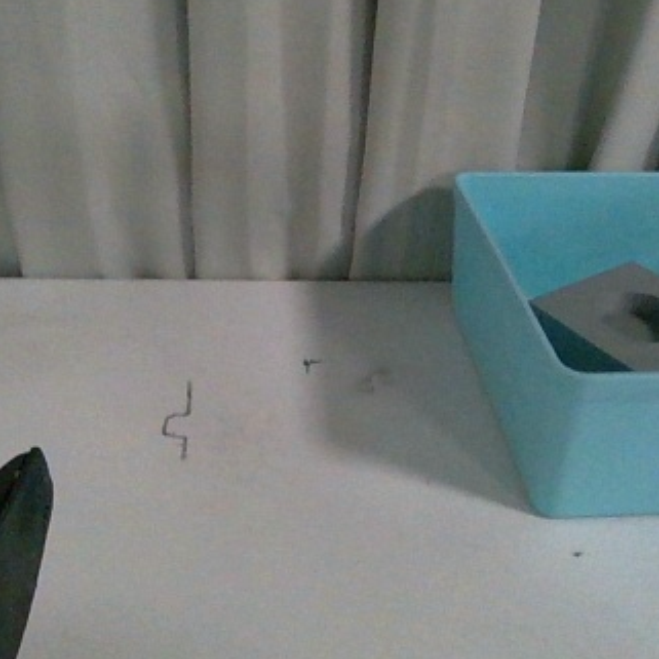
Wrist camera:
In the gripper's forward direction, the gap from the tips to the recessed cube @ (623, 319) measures 32 centimetres.
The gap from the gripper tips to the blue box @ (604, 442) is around 34 centimetres.
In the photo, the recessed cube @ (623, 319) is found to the right of the gripper.
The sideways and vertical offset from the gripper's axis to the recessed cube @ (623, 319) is 18 centimetres to the right and 18 centimetres down.
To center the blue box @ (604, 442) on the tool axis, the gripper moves 15 centimetres to the right and 20 centimetres down.
